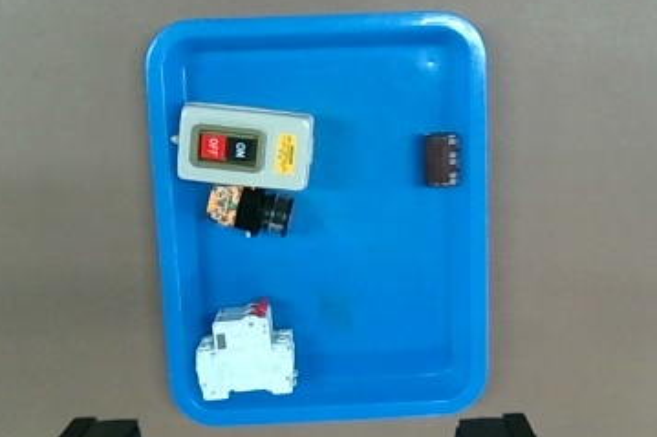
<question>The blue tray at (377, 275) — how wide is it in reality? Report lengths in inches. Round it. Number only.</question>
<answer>10</answer>
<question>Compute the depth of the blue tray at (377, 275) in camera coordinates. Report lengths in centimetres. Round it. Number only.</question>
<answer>61</answer>
